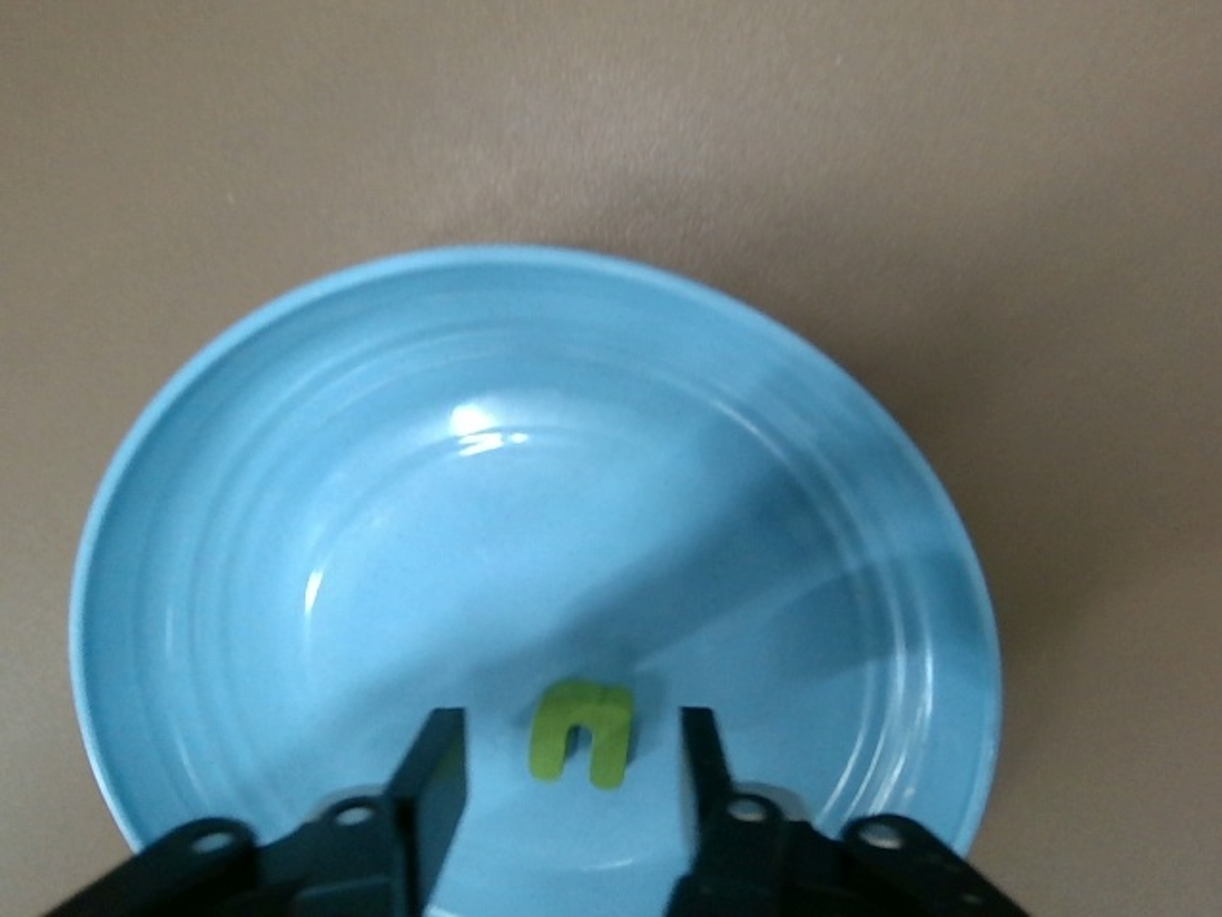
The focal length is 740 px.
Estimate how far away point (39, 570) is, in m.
0.182
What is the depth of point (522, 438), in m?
0.160
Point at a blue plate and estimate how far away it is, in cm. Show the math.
Position in the image: (472, 478)
Endpoints: (74, 586), (979, 576)
Size in the image = sqrt((979 - 74)**2 + (586 - 576)**2) = 905 px
True size ~ 18.3 cm
Depth = focal length * true size / size in the image = 740 * 18.3 / 905 = 15.0 cm
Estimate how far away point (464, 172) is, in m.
0.154
